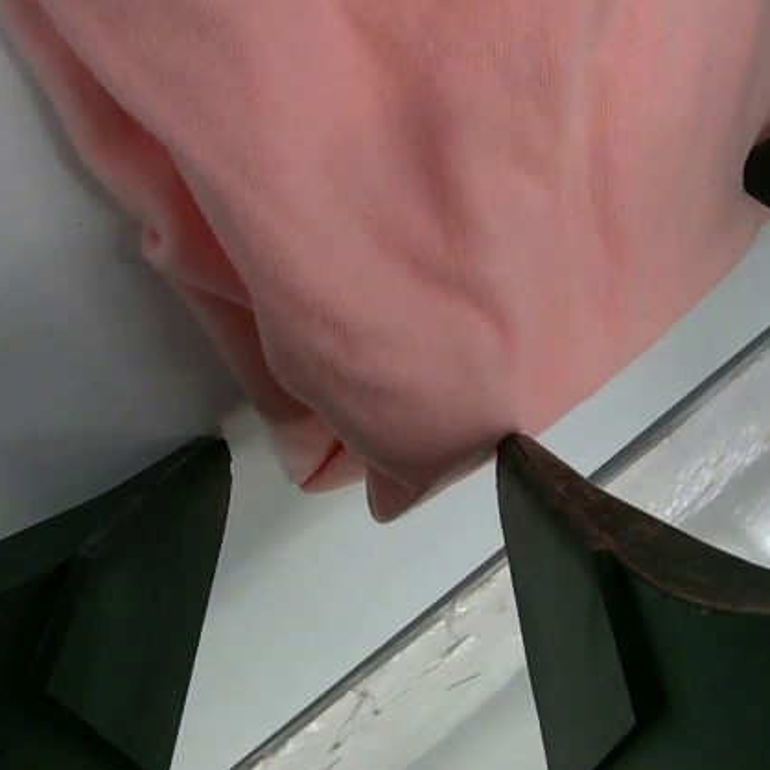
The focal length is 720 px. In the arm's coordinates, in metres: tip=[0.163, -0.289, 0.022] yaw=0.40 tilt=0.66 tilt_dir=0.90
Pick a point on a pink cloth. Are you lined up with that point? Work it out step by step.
Pink cloth: pixel (428, 150)
Spot straight below the gripper: (354, 440)
Offset right in the picture: about 0.010 m
Offset up in the picture: about 0.061 m
Picture right, in the arm's axes = (cos(yaw), sin(yaw)) = (cos(0.40), sin(0.40)) = (0.921, 0.389)
Picture up, in the arm's axes = (-sin(yaw), cos(yaw)) = (-0.389, 0.921)
Move = offset right * picture right + offset up * picture up = 0.010 * (0.921, 0.389) + 0.061 * (-0.389, 0.921) = (-0.015, 0.060) m
New position = tip + move = (0.163, -0.289) + (-0.015, 0.060) = (0.148, -0.229) m
Length of the move = sqrt((-0.015)^2 + 0.060^2) = 0.062 m
Lined up (within 0.02 m)? 0.062 >= 0.02, so no
